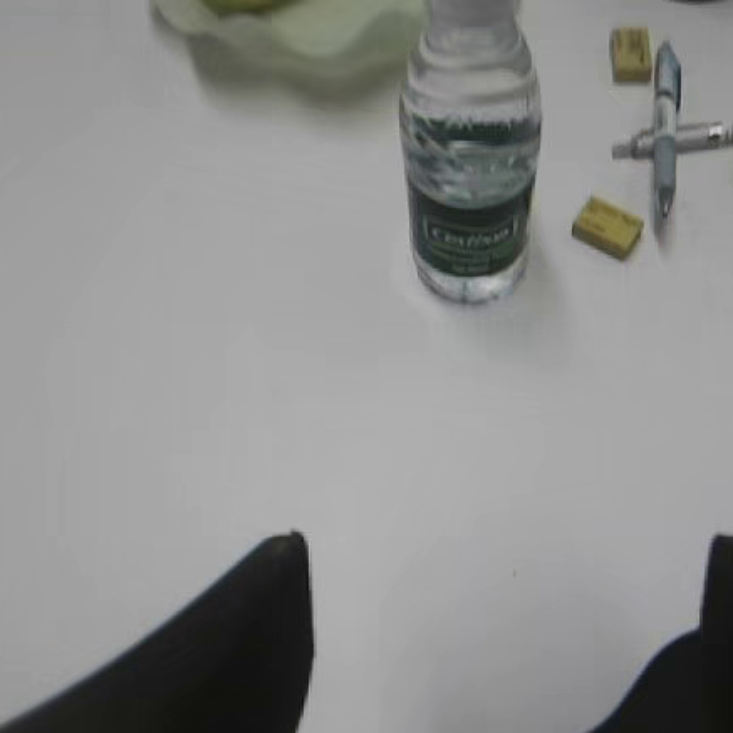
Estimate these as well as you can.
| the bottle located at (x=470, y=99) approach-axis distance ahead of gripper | 223 mm |
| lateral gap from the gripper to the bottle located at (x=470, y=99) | left 10 mm |
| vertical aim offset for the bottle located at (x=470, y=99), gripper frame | up 60 mm |
